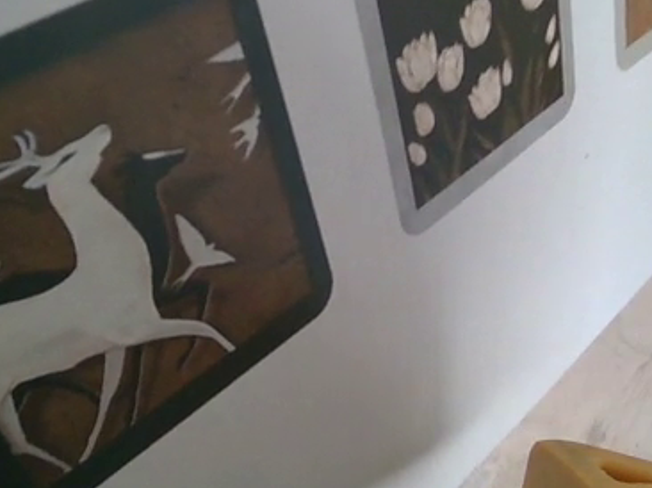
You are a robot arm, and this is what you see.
Can you tell how far the spot at (467,228) is from the camera? Reply in plain English.
It's about 4 inches away.
If I'm looking through this camera, how far away is the spot at (264,259)? Reply in plain English.
Somewhere near 3 inches.
How far is it from the spot at (515,280) over to the spot at (264,259)? Reply in plain English.
~2 inches
Compare the spot at (122,451) with the spot at (515,280): which one is closer to the camera? Reply in plain English.
Closer: the spot at (122,451)
how far between the spot at (467,228) and the spot at (109,417)
Reply in plain English.
approx 2 inches
